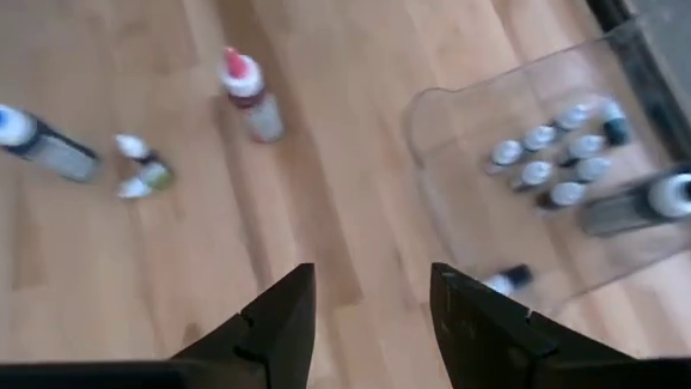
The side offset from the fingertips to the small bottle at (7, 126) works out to 25 cm left.
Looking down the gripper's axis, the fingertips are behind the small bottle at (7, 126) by 19 cm.
